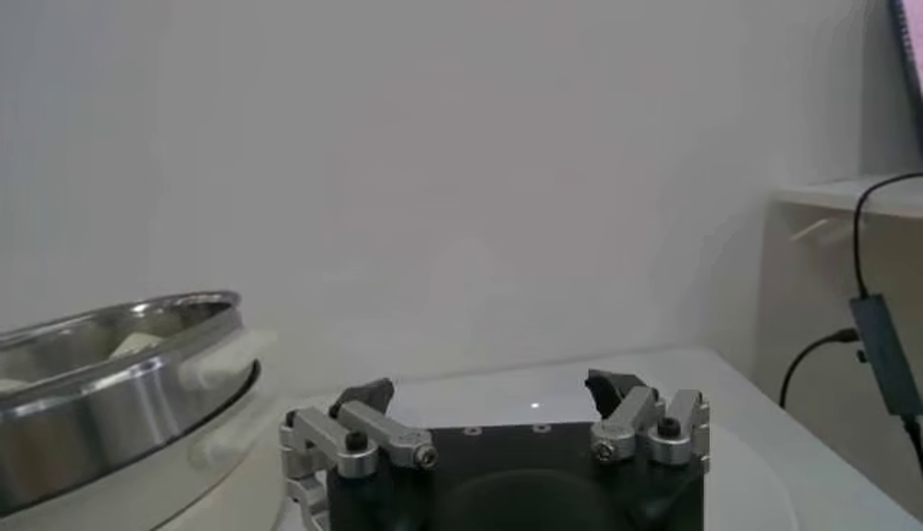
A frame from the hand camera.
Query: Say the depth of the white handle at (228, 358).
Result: Approx. 386mm.
